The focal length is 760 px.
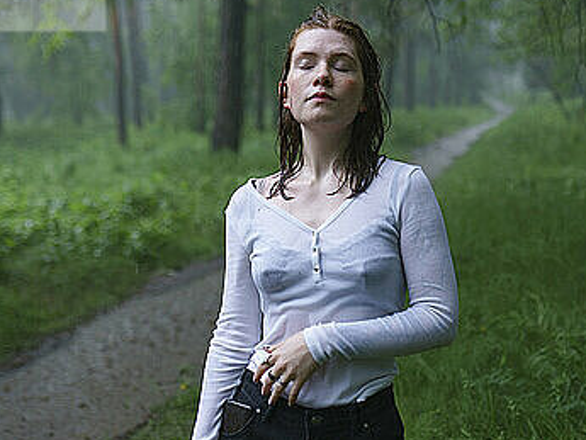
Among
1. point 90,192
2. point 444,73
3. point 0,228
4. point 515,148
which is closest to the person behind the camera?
point 0,228

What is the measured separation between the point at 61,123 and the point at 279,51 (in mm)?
43165

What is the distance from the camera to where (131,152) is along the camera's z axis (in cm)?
2557

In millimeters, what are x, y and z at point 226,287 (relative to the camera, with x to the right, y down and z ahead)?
(-175, 182, 2057)

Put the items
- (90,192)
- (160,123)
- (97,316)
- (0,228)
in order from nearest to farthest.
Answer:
(97,316) < (0,228) < (90,192) < (160,123)

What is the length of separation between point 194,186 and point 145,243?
4109 millimetres

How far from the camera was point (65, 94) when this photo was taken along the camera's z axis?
45249 mm

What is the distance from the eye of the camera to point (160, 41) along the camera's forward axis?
4516 cm

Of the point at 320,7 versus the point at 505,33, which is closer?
the point at 320,7

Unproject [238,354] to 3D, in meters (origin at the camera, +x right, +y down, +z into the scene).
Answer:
(-0.14, 0.36, 2.04)

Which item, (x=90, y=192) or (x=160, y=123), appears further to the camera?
(x=160, y=123)

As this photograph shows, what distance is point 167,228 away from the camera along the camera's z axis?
1102 centimetres

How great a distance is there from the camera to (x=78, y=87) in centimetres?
4455

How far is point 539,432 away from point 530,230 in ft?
15.1

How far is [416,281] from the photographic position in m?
1.83

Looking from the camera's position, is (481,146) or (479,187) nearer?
(479,187)

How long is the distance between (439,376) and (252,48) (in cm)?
1917

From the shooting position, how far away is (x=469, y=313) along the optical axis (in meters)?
6.15

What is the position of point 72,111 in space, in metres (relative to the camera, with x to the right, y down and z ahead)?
(-12.63, -6.23, 45.50)

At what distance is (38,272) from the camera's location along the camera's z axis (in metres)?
9.20

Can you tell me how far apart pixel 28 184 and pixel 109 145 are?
11.5 meters

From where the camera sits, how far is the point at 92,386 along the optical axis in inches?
251

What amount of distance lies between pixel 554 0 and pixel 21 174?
52.0 feet
